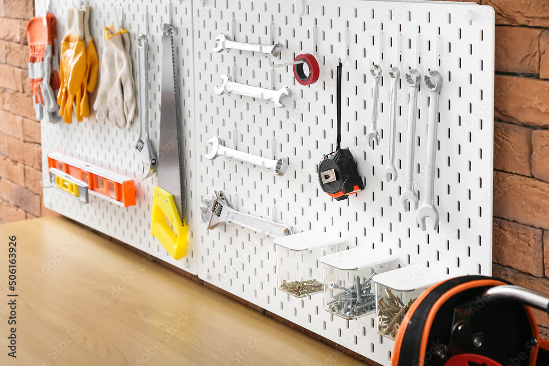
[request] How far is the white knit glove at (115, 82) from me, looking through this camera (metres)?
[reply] 1.96 meters.
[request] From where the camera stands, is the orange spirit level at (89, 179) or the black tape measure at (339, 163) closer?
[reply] The black tape measure.
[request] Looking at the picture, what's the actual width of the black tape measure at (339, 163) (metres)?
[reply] 0.06 meters.
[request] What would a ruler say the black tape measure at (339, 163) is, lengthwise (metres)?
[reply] 0.23 meters.
